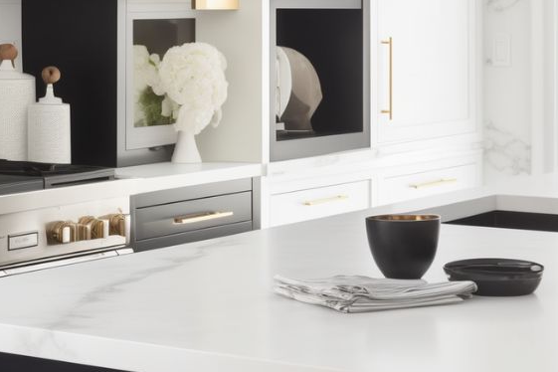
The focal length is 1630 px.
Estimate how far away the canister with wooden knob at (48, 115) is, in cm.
448.8
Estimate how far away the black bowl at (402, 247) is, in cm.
221.9
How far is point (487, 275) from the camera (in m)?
2.234
